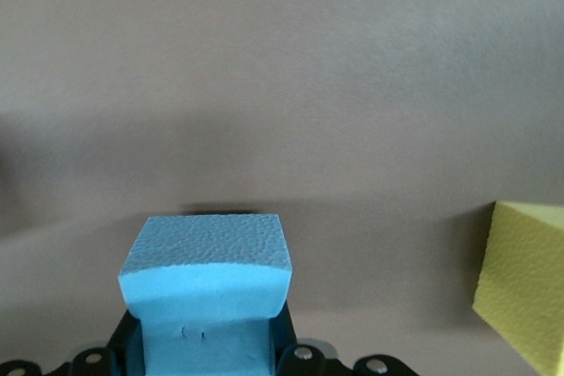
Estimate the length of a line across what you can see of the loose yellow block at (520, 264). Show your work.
Actual size: about 6.8 cm
Endpoints: (520, 203), (520, 355)
Size in pixels = 355 - 203 = 152 px
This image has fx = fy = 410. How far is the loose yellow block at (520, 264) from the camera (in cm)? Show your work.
Depth = focal length * actual size / size in pixels = 410 * 6.8 / 152 = 18.3 cm
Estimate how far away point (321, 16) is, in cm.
19.1
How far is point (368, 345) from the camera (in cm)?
22.1
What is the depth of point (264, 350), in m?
0.136
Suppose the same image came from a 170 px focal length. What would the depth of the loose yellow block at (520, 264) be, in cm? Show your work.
Depth = focal length * actual size / size in pixels = 170 * 6.8 / 152 = 7.6 cm
